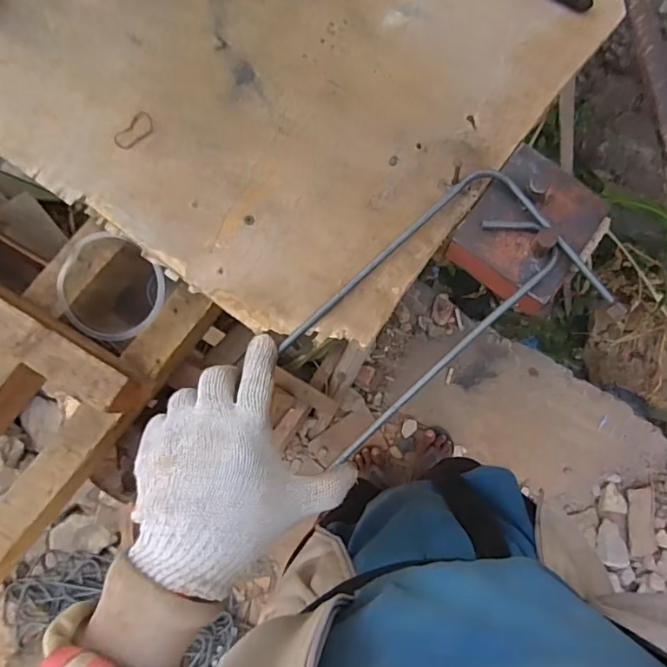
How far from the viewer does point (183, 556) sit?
325 mm

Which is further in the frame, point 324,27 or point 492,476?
point 492,476

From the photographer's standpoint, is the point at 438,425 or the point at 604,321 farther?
the point at 604,321

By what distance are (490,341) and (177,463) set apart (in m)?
1.16

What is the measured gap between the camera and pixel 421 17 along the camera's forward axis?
1.368 ft

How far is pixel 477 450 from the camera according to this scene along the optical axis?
1347mm

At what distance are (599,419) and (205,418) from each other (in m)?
1.26

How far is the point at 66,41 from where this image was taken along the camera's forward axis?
0.44m

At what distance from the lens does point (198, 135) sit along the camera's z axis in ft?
1.40

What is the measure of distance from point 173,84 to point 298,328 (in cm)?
21.6

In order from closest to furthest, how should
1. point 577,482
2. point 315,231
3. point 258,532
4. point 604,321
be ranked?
1. point 258,532
2. point 315,231
3. point 577,482
4. point 604,321

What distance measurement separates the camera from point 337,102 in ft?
1.37

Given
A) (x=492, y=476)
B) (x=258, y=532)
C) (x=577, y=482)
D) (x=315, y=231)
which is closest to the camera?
(x=258, y=532)

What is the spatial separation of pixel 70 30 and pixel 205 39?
103 mm

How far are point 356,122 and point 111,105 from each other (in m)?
0.19

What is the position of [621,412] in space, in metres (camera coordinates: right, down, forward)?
(0.803, 0.221, 1.302)

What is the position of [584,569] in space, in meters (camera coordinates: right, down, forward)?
(0.247, 0.231, 0.457)

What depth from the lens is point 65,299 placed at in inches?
18.98

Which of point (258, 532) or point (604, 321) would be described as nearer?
point (258, 532)

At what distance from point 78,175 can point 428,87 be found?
0.925 ft

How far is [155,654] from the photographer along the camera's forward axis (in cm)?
30.7

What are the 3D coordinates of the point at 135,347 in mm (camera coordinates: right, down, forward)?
(-169, 15, 485)

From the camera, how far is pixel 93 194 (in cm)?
43.3
